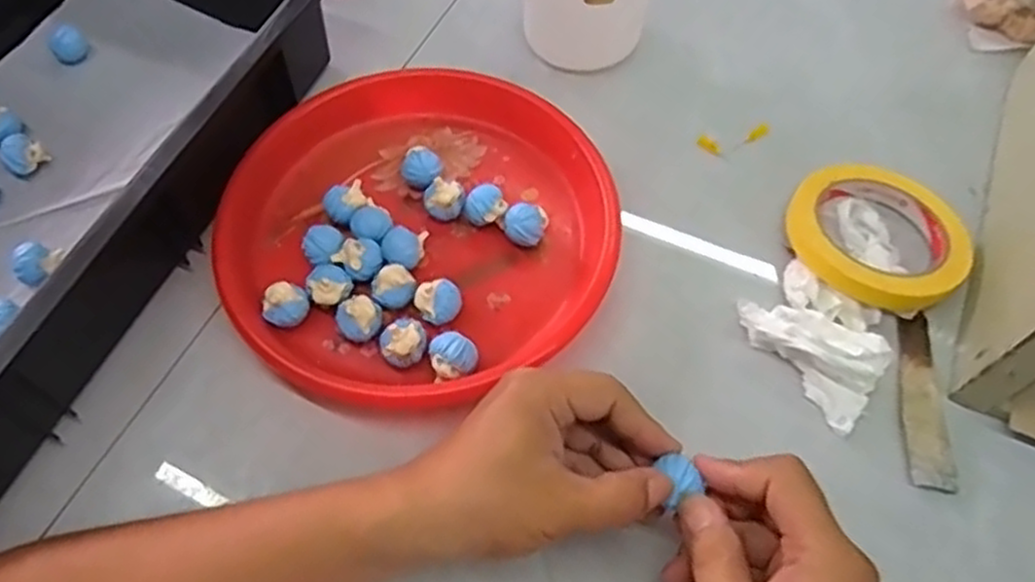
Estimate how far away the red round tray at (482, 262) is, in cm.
50.2
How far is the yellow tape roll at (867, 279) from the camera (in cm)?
48.0
